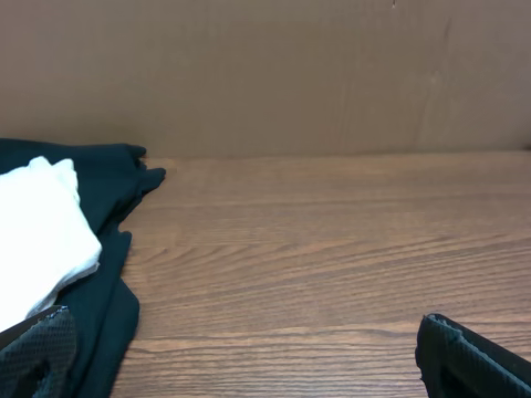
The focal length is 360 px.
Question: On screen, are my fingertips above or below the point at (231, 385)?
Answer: above

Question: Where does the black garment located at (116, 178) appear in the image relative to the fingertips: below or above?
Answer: above

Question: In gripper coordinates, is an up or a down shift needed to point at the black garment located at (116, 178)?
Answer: down

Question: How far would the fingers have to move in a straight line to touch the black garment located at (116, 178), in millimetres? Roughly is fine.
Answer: 421

